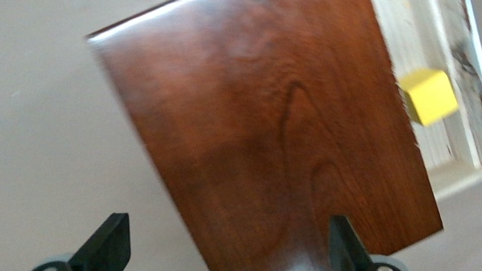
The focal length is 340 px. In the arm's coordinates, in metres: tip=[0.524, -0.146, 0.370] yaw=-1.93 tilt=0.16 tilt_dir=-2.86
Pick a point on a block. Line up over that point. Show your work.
Block: at (429, 97)
Going straight down, the gripper lands at: (223, 122)
Offset right in the image ≈ 0.244 m
Offset up in the image ≈ 0.004 m
Image right, in the arm's axes = (cos(yaw), sin(yaw)) = (cos(-1.93), sin(-1.93)) = (-0.352, -0.936)
Image up, in the arm's axes = (-sin(yaw), cos(yaw)) = (0.936, -0.352)
Move = offset right * image right + offset up * image up = 0.244 * (-0.352, -0.936) + 0.004 * (0.936, -0.352) = (-0.082, -0.230) m
Target = tip + move = (0.524, -0.146) + (-0.082, -0.230) = (0.442, -0.376) m
Length of the move = sqrt((-0.082)^2 + (-0.230)^2) = 0.244 m
Lined up already (within 0.02 m)? 0.244 >= 0.02, so no
